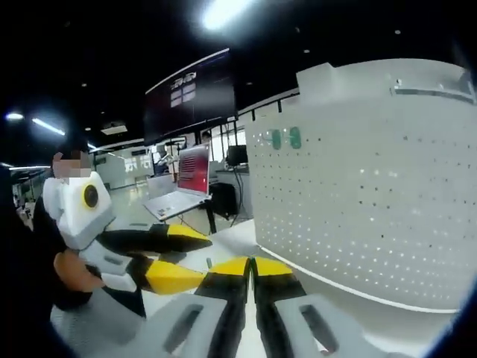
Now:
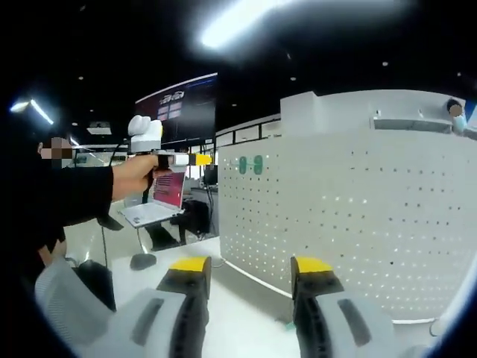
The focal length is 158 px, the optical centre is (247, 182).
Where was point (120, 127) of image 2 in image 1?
[134, 122]
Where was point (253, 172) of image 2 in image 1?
[290, 146]
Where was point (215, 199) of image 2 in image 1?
[245, 180]
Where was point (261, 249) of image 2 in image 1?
[303, 233]
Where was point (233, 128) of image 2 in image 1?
[252, 107]
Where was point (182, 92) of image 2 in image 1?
[194, 73]
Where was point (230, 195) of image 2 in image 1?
[264, 174]
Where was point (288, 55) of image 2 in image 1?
[296, 28]
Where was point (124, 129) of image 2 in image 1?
[139, 124]
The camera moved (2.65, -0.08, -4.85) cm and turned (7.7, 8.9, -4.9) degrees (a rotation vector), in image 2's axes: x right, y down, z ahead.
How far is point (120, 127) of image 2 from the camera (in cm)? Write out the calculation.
Match in image 1: (134, 122)
Lens distortion: too large to triangulate
Estimated depth ≈ 350.5 cm
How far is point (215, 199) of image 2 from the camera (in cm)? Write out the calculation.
Match in image 1: (245, 180)
Lens distortion: small
Corrected for the turn = (245, 180) rotated by (-7.7, -8.9, 4.9) degrees = (219, 200)
Parallax in x = 219 - 215 = 4 px, too small to triangulate
Estimated depth ≈ 258.4 cm
